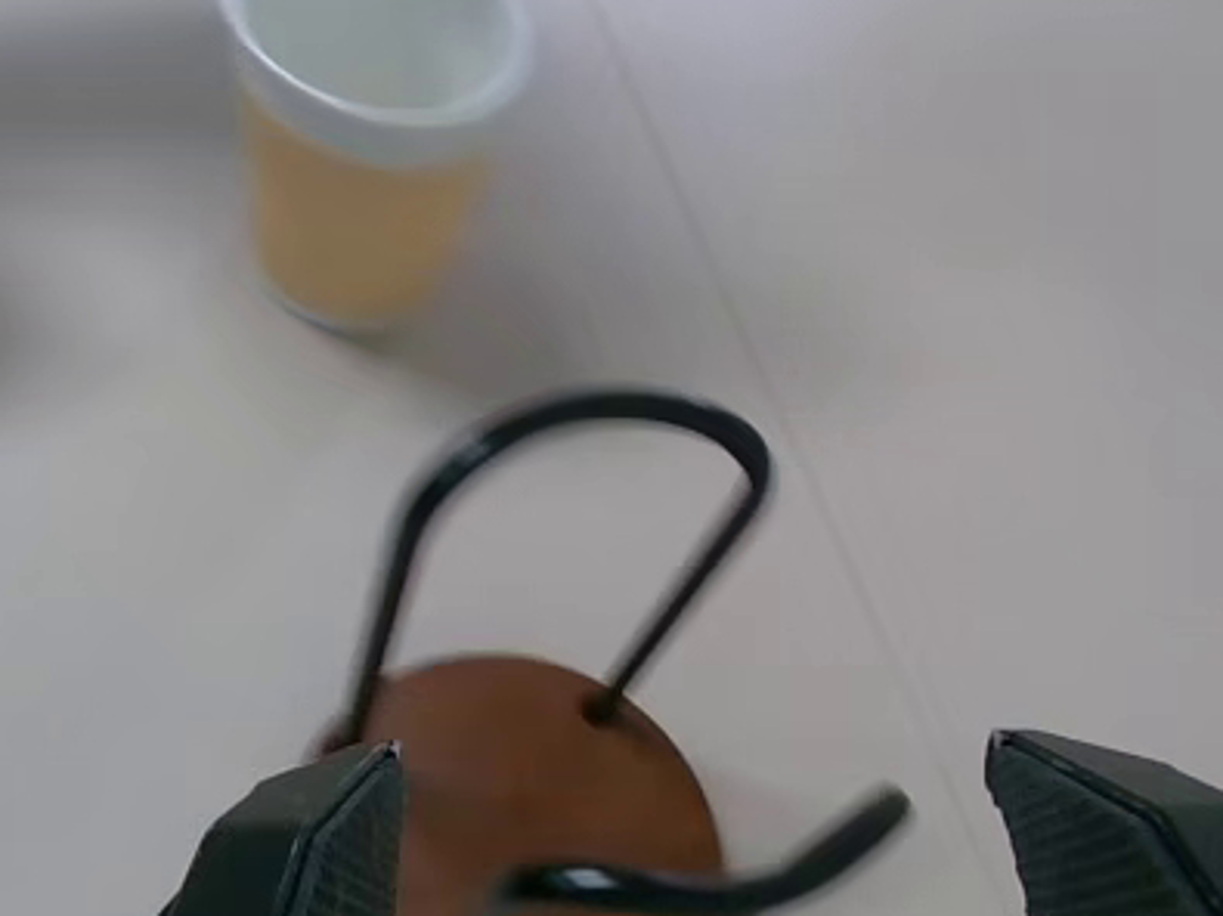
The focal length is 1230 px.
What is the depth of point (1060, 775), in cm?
9.3
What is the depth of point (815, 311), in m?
0.404
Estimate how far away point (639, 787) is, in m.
0.298
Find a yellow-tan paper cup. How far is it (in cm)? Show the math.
Location: (385, 51)
Edges: (249, 138), (515, 97)
Size in pixels = sqrt((515 - 249)^2 + (138 - 97)^2) = 269 px
True size: about 6.5 cm
Depth = focal length * true size / size in pixels = 1230 * 6.5 / 269 = 29.7 cm
